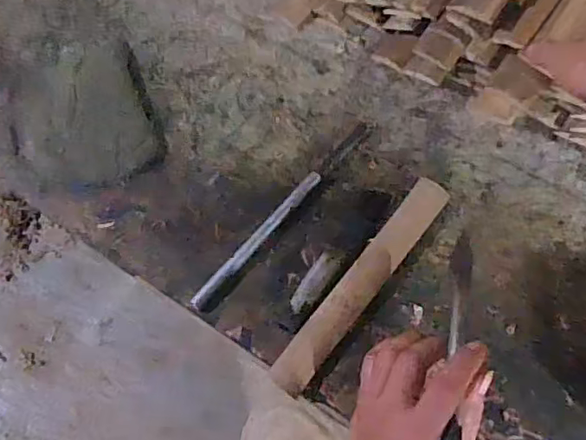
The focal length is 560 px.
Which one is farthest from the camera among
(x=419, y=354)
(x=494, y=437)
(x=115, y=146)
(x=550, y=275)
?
(x=115, y=146)

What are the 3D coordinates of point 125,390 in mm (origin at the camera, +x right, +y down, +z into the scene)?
(-297, 303, 989)

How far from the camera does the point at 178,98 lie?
58.0 cm

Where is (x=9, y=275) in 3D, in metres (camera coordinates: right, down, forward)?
(-0.540, 0.106, 1.048)

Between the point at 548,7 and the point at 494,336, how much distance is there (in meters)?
0.302

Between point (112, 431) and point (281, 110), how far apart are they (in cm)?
68.6

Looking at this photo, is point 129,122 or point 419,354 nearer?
point 419,354

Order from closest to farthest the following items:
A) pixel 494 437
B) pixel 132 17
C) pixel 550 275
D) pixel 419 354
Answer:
pixel 419 354
pixel 494 437
pixel 550 275
pixel 132 17

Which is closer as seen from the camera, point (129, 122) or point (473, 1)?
point (473, 1)

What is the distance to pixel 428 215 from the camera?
524mm

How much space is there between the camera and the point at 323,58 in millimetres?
600

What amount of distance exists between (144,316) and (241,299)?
0.594 meters

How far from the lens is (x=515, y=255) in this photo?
513 millimetres

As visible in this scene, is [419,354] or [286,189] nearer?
[419,354]

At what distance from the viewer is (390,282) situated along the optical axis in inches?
19.74

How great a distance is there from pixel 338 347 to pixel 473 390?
0.117 meters

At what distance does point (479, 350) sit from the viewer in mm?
406

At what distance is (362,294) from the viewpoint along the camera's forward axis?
0.493 meters

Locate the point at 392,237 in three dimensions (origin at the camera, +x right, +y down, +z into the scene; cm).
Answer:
(9.0, 1.6, 51.4)

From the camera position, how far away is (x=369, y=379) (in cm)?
42.8

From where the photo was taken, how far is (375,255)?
50.7cm

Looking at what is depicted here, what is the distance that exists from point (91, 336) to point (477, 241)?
0.768m

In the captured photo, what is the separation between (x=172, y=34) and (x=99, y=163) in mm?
172
